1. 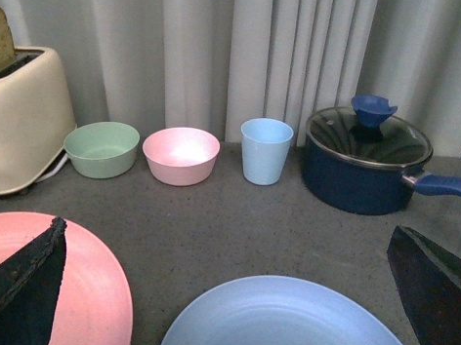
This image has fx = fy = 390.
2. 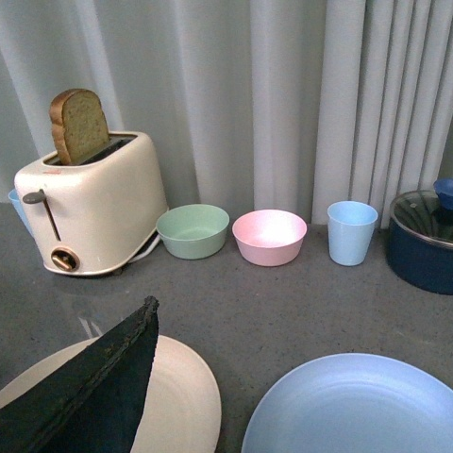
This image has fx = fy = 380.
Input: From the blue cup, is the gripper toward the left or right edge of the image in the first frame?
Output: left
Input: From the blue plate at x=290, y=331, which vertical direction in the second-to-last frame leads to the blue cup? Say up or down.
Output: up
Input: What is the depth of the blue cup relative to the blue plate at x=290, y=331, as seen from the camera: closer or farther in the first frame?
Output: farther
